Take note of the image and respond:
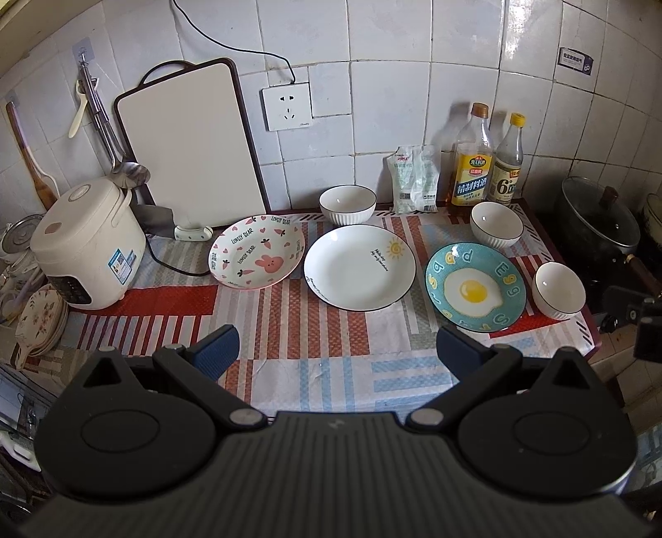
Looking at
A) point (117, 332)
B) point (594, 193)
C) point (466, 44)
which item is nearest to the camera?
point (466, 44)

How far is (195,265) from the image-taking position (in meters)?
0.62

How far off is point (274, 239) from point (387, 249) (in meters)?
0.24

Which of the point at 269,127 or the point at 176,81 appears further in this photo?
the point at 269,127

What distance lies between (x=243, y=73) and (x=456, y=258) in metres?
0.54

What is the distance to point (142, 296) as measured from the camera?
0.57 m

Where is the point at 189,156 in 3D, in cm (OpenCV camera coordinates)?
(-29.5, -20.3, 56.1)

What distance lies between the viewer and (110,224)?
19.84 inches

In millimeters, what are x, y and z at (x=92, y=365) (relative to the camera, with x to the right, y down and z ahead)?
(-73, 33, 68)

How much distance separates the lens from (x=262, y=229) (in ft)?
2.17

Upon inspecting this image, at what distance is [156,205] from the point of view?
632 mm

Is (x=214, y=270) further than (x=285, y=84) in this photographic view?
Yes

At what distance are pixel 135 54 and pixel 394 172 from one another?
597mm

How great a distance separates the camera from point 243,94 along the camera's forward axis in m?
0.51

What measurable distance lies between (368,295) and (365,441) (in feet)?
1.61

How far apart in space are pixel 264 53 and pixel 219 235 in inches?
16.24

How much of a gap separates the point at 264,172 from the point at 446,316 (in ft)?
1.55

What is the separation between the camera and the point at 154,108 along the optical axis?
1.581 ft

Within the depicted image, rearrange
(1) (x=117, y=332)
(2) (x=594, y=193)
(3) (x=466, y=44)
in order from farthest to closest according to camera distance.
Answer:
(2) (x=594, y=193) > (1) (x=117, y=332) > (3) (x=466, y=44)

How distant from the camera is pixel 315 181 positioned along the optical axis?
67.5 cm

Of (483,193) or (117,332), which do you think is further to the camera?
(483,193)

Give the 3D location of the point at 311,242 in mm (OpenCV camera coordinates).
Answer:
(-46, -28, 644)

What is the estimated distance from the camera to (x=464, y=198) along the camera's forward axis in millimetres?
632
